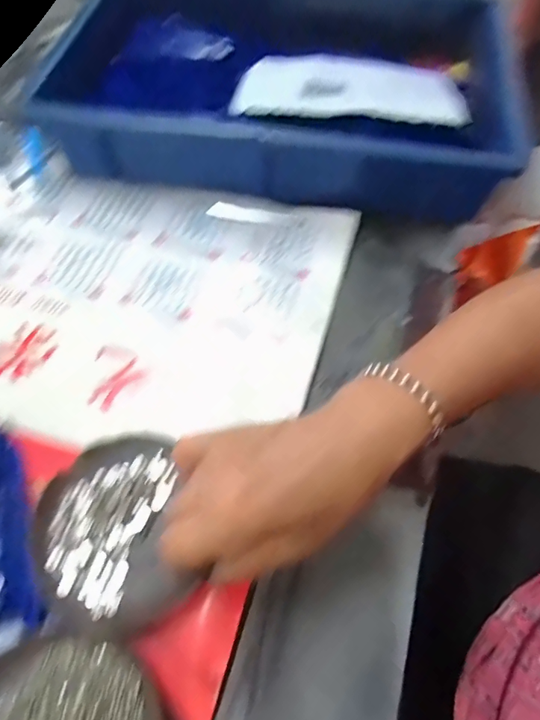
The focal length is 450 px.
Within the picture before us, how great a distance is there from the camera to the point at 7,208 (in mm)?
426

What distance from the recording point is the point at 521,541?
435 millimetres

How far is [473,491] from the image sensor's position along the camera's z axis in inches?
17.78

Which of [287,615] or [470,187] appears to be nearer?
[287,615]

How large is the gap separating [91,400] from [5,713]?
0.19 metres

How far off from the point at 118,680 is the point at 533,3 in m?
2.77

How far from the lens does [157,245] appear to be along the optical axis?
0.42m

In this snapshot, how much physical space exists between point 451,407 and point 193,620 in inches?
7.66

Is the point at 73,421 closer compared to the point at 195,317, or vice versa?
the point at 73,421

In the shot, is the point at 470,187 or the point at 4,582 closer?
the point at 4,582

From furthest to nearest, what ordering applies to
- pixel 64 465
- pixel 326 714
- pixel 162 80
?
pixel 162 80, pixel 64 465, pixel 326 714

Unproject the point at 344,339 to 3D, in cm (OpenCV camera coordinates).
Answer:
(5.9, -1.5, 35.2)

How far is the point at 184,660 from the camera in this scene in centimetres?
24.8

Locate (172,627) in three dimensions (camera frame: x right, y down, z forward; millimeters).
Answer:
(-57, 157, 256)

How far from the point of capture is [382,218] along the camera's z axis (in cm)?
43.0

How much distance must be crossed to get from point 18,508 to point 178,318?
181 millimetres

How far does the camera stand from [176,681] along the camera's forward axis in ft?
0.80

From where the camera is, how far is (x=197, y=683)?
0.799ft

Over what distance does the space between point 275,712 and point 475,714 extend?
163 mm

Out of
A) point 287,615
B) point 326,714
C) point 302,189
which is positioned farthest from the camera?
point 302,189

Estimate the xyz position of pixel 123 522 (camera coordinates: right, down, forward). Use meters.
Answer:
(-0.093, 0.104, 0.281)

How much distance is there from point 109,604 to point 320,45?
60.8 cm

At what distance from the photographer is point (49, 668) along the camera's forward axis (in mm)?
245
